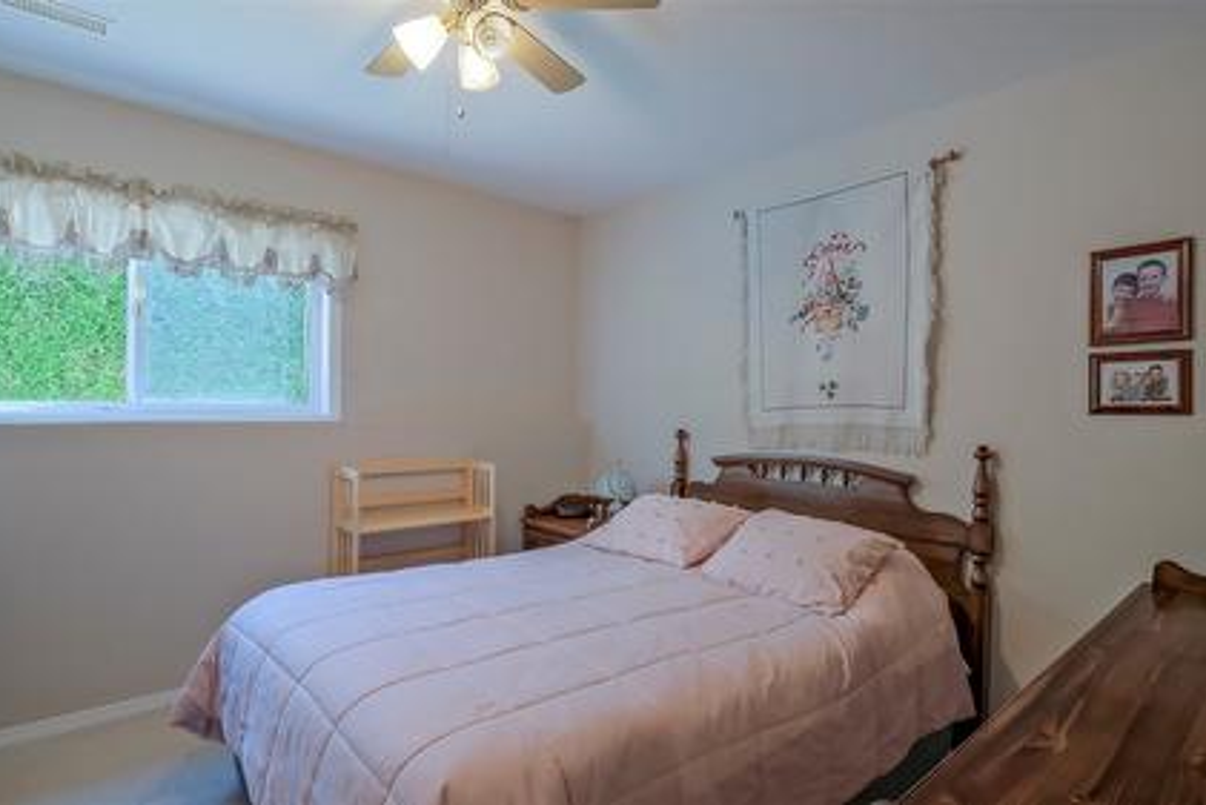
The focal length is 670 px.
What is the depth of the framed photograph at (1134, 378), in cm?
206.2
